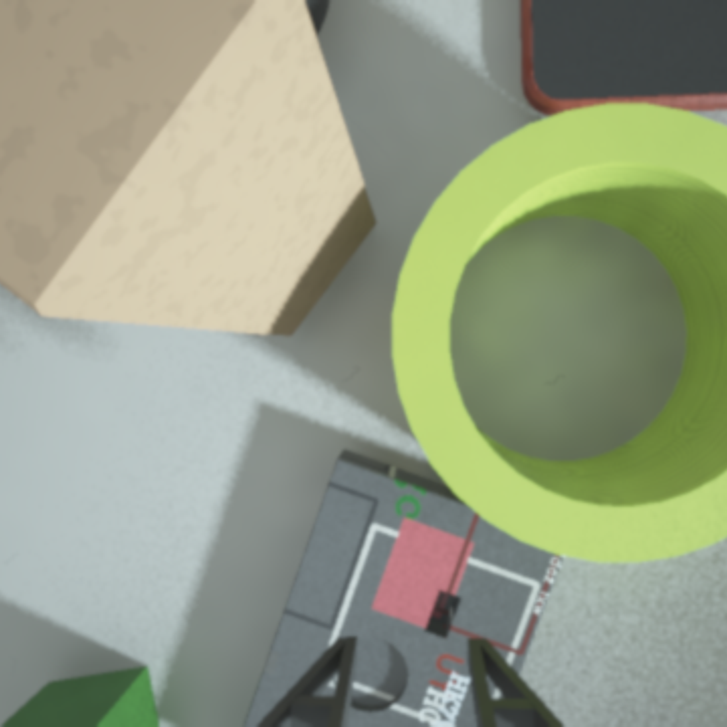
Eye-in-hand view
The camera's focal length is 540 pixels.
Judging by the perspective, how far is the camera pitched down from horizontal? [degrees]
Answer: 84
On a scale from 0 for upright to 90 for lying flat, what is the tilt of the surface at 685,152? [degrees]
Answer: 90
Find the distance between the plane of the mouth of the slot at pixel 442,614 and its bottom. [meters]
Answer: 0.009
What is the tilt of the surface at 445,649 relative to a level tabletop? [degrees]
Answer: 0
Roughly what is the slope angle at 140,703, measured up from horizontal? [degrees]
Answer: 90
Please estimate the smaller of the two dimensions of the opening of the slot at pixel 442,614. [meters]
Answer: 0.007
